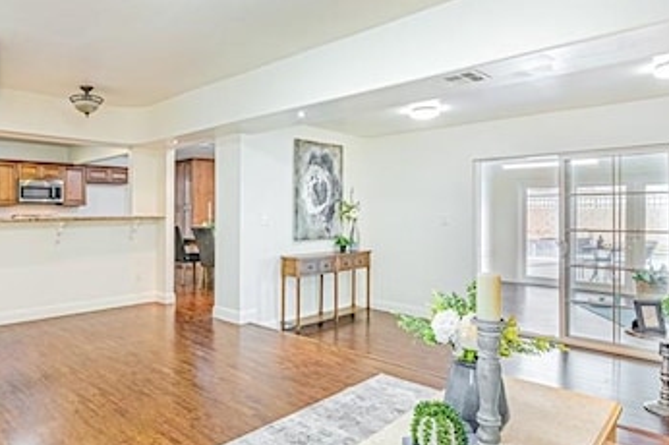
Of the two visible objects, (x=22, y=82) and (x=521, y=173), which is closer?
(x=22, y=82)

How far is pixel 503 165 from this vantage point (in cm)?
644

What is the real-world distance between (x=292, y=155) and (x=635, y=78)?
336cm

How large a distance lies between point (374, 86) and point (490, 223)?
367cm

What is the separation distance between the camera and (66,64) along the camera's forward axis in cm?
380

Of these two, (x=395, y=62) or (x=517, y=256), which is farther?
(x=517, y=256)

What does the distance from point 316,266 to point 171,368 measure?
2.48 meters

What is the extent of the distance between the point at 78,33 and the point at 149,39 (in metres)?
0.50

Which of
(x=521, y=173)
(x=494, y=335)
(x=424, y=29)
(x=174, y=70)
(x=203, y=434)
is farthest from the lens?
(x=521, y=173)

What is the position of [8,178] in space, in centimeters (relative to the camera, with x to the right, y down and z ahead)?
(-484, -65, 631)

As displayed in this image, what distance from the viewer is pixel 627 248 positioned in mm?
5703

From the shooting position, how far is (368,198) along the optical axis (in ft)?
23.9

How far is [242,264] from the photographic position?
538 centimetres

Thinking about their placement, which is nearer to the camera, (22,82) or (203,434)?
(203,434)

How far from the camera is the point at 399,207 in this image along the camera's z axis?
7033 mm

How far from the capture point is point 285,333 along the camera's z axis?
4966 millimetres

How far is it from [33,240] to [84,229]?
640mm

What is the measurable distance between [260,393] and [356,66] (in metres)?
2.40

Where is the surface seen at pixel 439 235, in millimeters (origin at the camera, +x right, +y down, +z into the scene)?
(1287, 166, 6693)

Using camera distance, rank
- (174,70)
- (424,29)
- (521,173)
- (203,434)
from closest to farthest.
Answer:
(203,434) → (424,29) → (174,70) → (521,173)

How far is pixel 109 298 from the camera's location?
5.73m

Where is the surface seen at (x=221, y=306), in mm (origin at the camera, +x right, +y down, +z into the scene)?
(-1394, 1005, 5566)

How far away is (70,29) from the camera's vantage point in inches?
121
